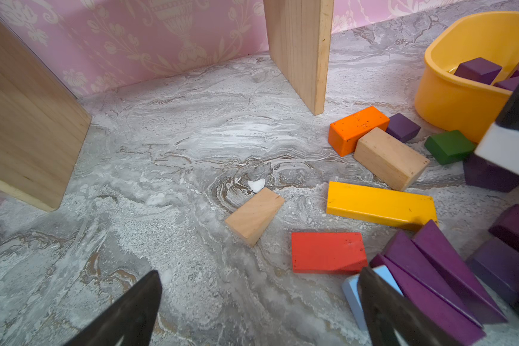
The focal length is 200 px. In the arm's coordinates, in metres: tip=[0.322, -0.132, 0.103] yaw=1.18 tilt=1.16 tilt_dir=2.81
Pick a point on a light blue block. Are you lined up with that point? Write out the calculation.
Light blue block: at (350, 283)
Spot straight below the gripper: (275, 304)
Offset right in the picture: about 0.056 m
Offset up in the picture: about 0.008 m
Picture right, in the arm's axes = (cos(yaw), sin(yaw)) = (cos(1.18), sin(1.18)) = (0.381, 0.925)
Picture up, in the arm's axes = (-sin(yaw), cos(yaw)) = (-0.925, 0.381)
Move = offset right * picture right + offset up * picture up = 0.056 * (0.381, 0.925) + 0.008 * (-0.925, 0.381) = (0.014, 0.055) m
Goal = tip + move = (0.322, -0.132) + (0.014, 0.055) = (0.336, -0.077) m
Distance to move = sqrt(0.014^2 + 0.055^2) = 0.057 m
Lined up (within 0.02 m)? 0.057 >= 0.02, so no
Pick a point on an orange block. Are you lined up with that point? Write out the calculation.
Orange block: at (350, 128)
Spot straight below the gripper: (275, 304)
Offset right in the picture: about 0.095 m
Offset up in the picture: about 0.153 m
Picture right, in the arm's axes = (cos(yaw), sin(yaw)) = (cos(1.18), sin(1.18)) = (0.381, 0.925)
Picture up, in the arm's axes = (-sin(yaw), cos(yaw)) = (-0.925, 0.381)
Move = offset right * picture right + offset up * picture up = 0.095 * (0.381, 0.925) + 0.153 * (-0.925, 0.381) = (-0.105, 0.146) m
Goal = tip + move = (0.322, -0.132) + (-0.105, 0.146) = (0.217, 0.014) m
Distance to move = sqrt((-0.105)^2 + 0.146^2) = 0.180 m
Lined up (within 0.02 m)? 0.180 >= 0.02, so no
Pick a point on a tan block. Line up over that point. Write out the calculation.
Tan block: at (386, 156)
Spot straight below the gripper: (275, 304)
Offset right in the picture: about 0.117 m
Offset up in the picture: about 0.109 m
Picture right, in the arm's axes = (cos(yaw), sin(yaw)) = (cos(1.18), sin(1.18)) = (0.381, 0.925)
Picture up, in the arm's axes = (-sin(yaw), cos(yaw)) = (-0.925, 0.381)
Move = offset right * picture right + offset up * picture up = 0.117 * (0.381, 0.925) + 0.109 * (-0.925, 0.381) = (-0.056, 0.150) m
Goal = tip + move = (0.322, -0.132) + (-0.056, 0.150) = (0.266, 0.018) m
Distance to move = sqrt((-0.056)^2 + 0.150^2) = 0.160 m
Lined up already (within 0.02 m)? 0.160 >= 0.02, so no
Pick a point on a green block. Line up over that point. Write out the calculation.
Green block: at (450, 146)
Spot straight below the gripper: (275, 304)
Offset right in the picture: about 0.190 m
Offset up in the picture: about 0.124 m
Picture right, in the arm's axes = (cos(yaw), sin(yaw)) = (cos(1.18), sin(1.18)) = (0.381, 0.925)
Picture up, in the arm's axes = (-sin(yaw), cos(yaw)) = (-0.925, 0.381)
Move = offset right * picture right + offset up * picture up = 0.190 * (0.381, 0.925) + 0.124 * (-0.925, 0.381) = (-0.042, 0.223) m
Goal = tip + move = (0.322, -0.132) + (-0.042, 0.223) = (0.280, 0.091) m
Distance to move = sqrt((-0.042)^2 + 0.223^2) = 0.227 m
Lined up already (within 0.02 m)? 0.227 >= 0.02, so no
